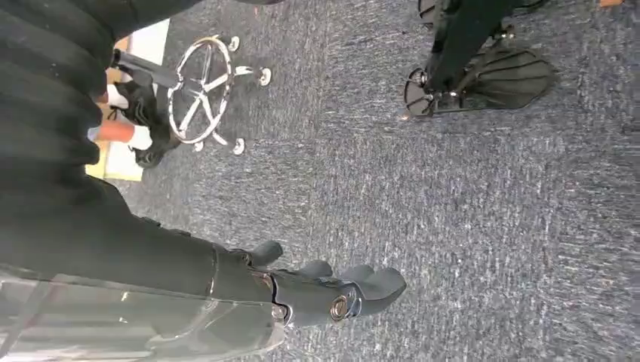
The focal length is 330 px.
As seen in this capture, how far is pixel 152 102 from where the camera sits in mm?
1294

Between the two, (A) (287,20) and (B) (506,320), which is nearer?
(B) (506,320)

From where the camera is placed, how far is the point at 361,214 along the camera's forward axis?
726 millimetres

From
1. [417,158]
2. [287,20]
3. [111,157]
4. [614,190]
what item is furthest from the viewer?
[111,157]

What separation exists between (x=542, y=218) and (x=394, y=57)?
0.435 meters

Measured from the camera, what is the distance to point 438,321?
0.599 m

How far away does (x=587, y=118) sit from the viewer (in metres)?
0.500

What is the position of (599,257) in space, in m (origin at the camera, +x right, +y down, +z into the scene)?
(0.407, 0.109, 0.471)

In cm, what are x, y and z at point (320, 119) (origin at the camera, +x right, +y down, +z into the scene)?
(-0.1, -16.2, 83.1)

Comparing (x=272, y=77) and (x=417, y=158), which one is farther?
(x=272, y=77)

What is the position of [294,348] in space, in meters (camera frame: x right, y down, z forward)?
(-0.064, 0.405, 0.796)

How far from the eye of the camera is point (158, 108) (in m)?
1.290

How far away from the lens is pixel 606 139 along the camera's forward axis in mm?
483

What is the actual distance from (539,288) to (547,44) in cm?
40.5

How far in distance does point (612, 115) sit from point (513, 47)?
0.190m

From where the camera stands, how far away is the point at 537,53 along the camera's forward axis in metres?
0.550

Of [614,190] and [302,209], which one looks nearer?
[614,190]

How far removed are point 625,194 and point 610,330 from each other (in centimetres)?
19.3

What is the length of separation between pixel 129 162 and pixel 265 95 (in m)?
0.839

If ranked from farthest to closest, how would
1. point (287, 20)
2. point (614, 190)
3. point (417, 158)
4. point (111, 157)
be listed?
point (111, 157) > point (287, 20) > point (417, 158) > point (614, 190)

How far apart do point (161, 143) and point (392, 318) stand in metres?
1.074

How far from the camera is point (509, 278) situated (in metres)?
0.539

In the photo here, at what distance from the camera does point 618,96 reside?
1.579 feet
